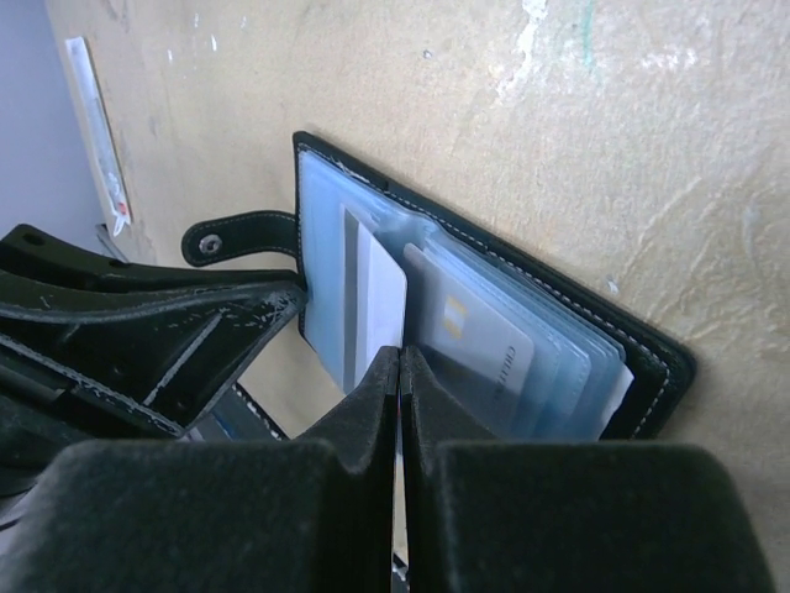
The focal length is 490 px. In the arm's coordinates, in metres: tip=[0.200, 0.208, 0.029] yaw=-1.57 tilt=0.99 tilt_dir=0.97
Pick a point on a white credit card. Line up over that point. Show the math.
White credit card: at (377, 303)
Going straight down, the gripper lands at: (446, 336)
Offset right in the picture ~ -0.017 m
Offset up in the picture ~ 0.011 m
Picture right, in the arm's axes = (cos(yaw), sin(yaw)) = (cos(-1.57), sin(-1.57)) = (0.001, -1.000)
Picture up, in the arm's axes = (-sin(yaw), cos(yaw)) = (1.000, 0.001)
Move = offset right * picture right + offset up * picture up = -0.017 * (0.001, -1.000) + 0.011 * (1.000, 0.001) = (0.011, 0.017) m
Target = tip + move = (0.200, 0.208) + (0.011, 0.017) = (0.211, 0.225) m
Distance to move = sqrt(0.011**2 + 0.017**2) = 0.02025 m
Already lined up (within 0.02 m)? 0.02025 >= 0.02, so no
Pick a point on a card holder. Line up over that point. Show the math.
Card holder: at (333, 182)
Going straight down, the gripper lands at: (446, 336)
Offset right in the picture ~ -0.048 m
Offset up in the picture ~ 0.046 m
Picture right, in the arm's axes = (cos(yaw), sin(yaw)) = (cos(-1.57), sin(-1.57)) = (0.001, -1.000)
Picture up, in the arm's axes = (-sin(yaw), cos(yaw)) = (1.000, 0.001)
Move = offset right * picture right + offset up * picture up = -0.048 * (0.001, -1.000) + 0.046 * (1.000, 0.001) = (0.046, 0.048) m
Target = tip + move = (0.200, 0.208) + (0.046, 0.048) = (0.246, 0.256) m
Distance to move = sqrt(0.046**2 + 0.048**2) = 0.066 m
Already lined up (within 0.02 m)? 0.066 >= 0.02, so no
